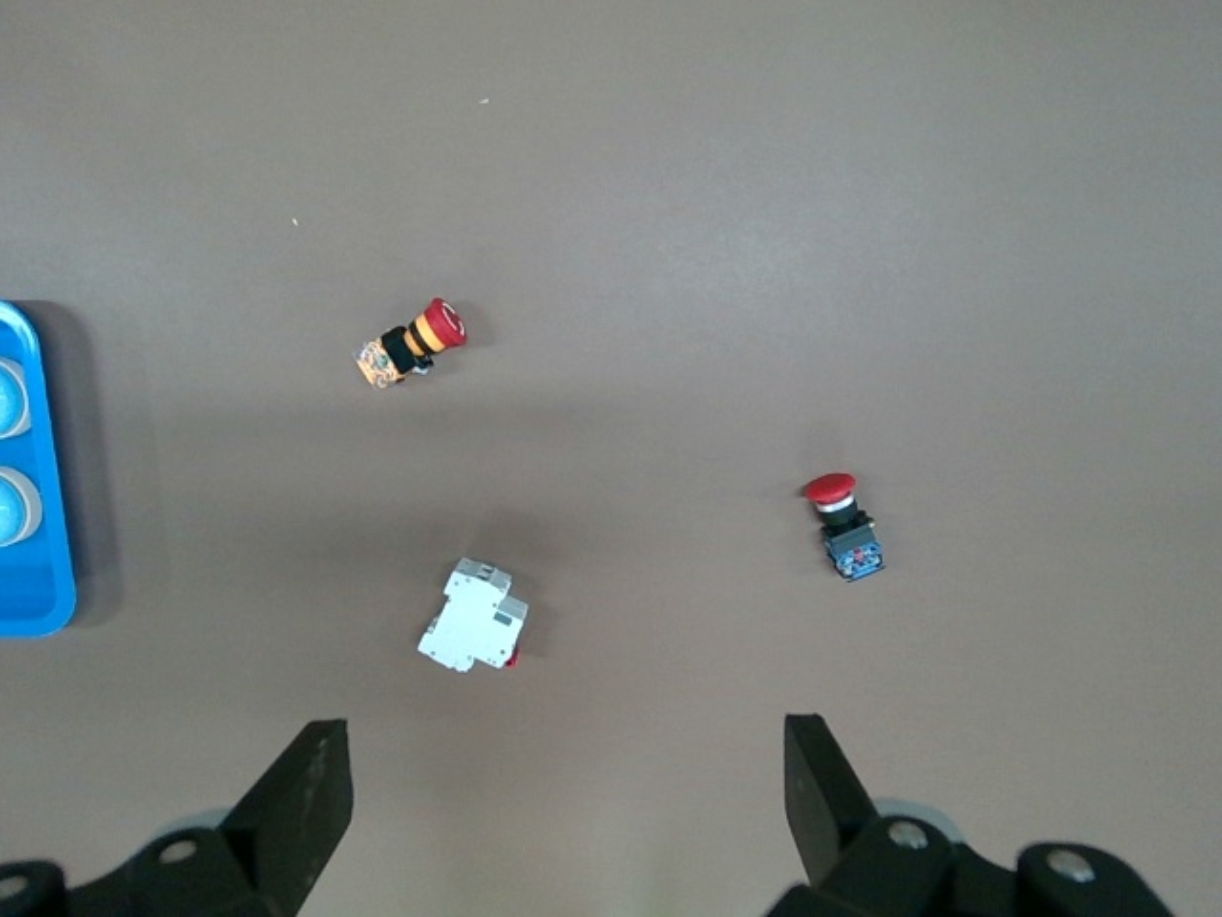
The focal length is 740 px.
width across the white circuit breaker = 6.0 centimetres
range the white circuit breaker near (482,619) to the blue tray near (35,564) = 37.6 centimetres
